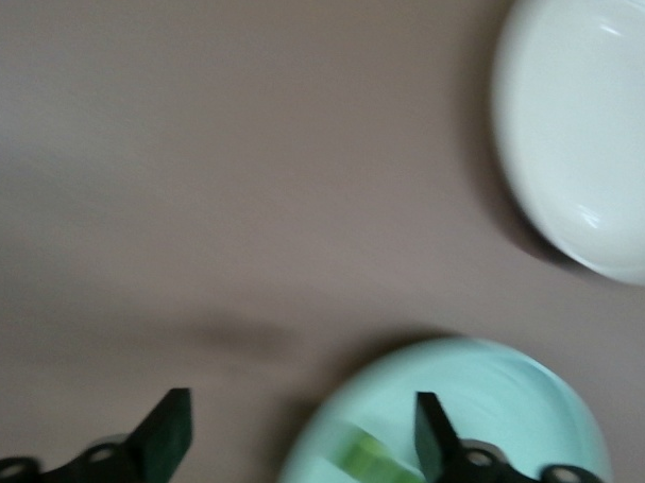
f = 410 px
(1) my fingertips and the blurred green letter at 370,464, less than 3.9 cm apart? Return a boolean.
Solution: False
